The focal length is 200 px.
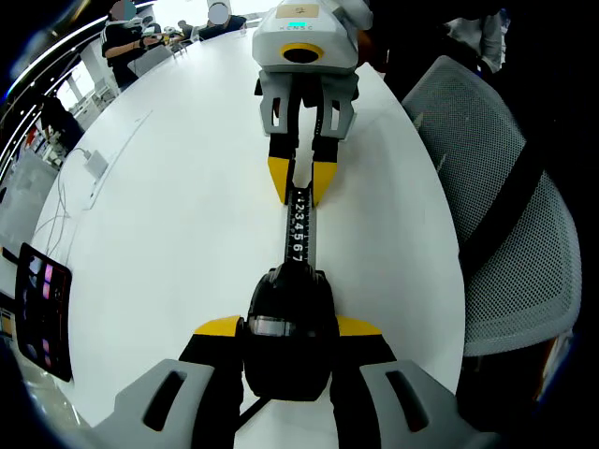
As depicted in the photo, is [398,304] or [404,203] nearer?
[398,304]

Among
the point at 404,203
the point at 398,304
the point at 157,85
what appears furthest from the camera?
the point at 157,85

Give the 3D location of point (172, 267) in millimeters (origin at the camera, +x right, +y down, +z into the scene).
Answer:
(-132, 43, 183)

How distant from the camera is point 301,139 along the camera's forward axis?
252 mm

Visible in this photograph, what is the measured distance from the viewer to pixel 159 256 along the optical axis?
0.620 feet

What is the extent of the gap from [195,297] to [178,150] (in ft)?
0.768

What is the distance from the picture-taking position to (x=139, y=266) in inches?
7.24

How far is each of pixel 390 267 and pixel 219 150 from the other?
264mm

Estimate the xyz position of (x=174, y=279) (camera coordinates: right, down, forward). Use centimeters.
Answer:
(-12.7, 5.4, 17.8)

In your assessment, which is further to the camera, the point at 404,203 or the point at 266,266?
the point at 404,203

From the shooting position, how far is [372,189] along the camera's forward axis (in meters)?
0.218

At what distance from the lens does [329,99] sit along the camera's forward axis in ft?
0.466

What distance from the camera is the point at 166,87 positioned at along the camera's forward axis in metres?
0.432

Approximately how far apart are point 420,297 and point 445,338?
0.063 meters

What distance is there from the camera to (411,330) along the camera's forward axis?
154 mm

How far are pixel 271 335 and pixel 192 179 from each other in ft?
0.749

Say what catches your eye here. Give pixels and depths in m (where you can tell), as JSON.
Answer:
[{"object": "black tape measure case", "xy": [285, 338], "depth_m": 0.079}, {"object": "grey mesh chair", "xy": [505, 235]}]

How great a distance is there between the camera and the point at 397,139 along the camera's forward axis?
0.256m
